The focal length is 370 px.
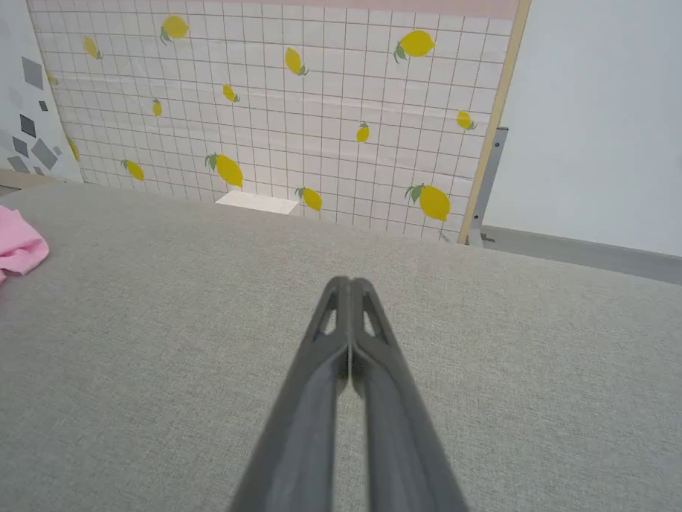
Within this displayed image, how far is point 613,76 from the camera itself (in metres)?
0.841

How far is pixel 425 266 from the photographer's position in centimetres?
40.8

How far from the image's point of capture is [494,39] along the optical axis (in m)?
0.731

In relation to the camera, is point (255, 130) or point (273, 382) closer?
point (273, 382)

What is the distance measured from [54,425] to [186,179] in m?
0.967

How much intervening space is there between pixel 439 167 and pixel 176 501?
836 millimetres

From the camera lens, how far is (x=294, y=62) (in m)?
0.848

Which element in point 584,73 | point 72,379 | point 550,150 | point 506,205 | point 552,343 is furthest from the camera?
point 506,205

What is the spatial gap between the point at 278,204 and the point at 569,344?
0.819 metres

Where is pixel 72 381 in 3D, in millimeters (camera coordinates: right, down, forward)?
(-194, 91, 260)

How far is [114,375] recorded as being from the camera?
265 millimetres

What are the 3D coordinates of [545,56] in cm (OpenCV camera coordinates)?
(48.3, -47.0, 85.5)

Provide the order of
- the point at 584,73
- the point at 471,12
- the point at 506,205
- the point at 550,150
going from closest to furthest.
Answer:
the point at 471,12
the point at 584,73
the point at 550,150
the point at 506,205

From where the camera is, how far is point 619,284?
0.410 meters

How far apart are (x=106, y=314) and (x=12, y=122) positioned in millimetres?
1300

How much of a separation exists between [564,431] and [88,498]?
0.985 feet

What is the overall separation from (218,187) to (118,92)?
370 mm

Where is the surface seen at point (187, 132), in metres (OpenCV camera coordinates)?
(-0.426, -0.344, 1.011)

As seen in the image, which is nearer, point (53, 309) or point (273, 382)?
point (273, 382)

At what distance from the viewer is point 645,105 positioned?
33.61 inches

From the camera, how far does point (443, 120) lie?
0.832 metres

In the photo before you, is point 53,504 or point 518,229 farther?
point 518,229

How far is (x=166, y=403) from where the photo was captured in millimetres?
251
